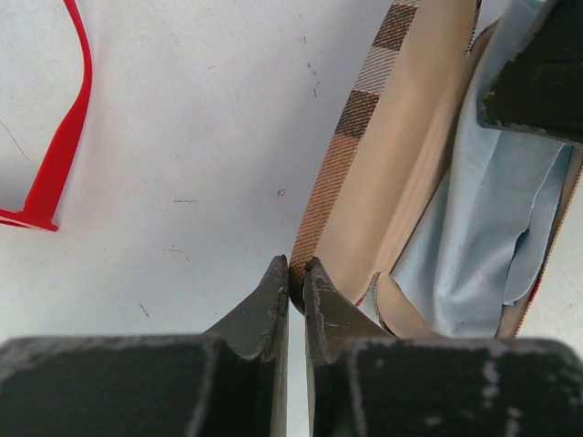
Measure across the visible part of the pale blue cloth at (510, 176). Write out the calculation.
Real span: about 4.9 cm
Edge pixels: (452, 152), (559, 196)
Span in pixels = sqrt((559 - 452)^2 + (196 - 152)^2) = 116 px
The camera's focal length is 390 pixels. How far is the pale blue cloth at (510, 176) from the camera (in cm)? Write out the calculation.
Distance = focal length * real span / span in pixels = 390 * 4.9 / 116 = 16.5 cm
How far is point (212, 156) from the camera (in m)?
0.22
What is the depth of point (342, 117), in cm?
13.3
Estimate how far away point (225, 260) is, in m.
0.21
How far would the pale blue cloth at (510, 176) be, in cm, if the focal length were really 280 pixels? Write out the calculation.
Distance = focal length * real span / span in pixels = 280 * 4.9 / 116 = 11.8 cm
